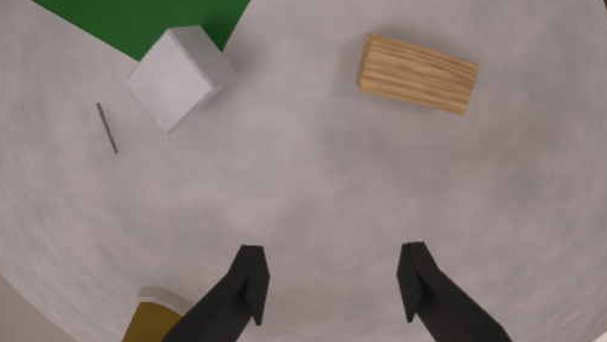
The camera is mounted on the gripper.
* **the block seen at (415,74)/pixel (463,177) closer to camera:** block seen at (415,74)
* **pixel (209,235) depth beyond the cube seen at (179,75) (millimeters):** 111
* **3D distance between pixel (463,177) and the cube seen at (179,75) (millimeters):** 206
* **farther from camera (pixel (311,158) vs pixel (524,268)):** pixel (524,268)
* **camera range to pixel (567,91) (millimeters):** 149
